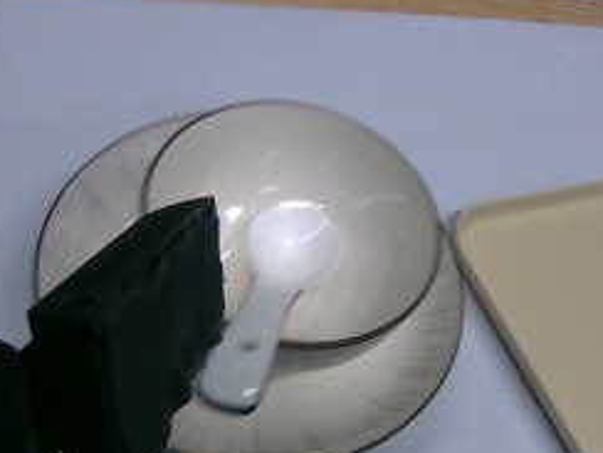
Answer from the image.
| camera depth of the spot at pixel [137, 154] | 271 mm |
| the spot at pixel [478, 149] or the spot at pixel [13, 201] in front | The spot at pixel [13, 201] |
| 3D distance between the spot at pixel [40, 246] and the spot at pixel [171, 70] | 160 mm |
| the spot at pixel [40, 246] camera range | 221 mm |
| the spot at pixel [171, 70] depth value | 342 mm |
